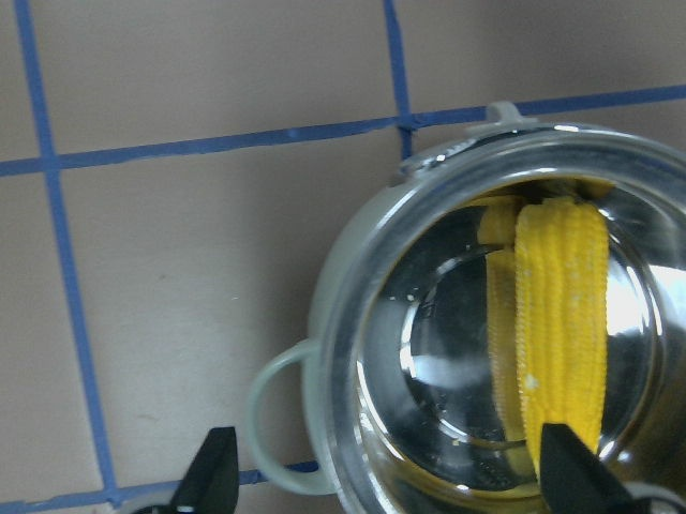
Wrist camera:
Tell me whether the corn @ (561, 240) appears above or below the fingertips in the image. Above
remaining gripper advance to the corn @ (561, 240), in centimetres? 11.0 centimetres
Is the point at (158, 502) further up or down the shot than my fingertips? Down
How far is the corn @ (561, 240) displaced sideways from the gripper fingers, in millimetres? Right: 100 millimetres
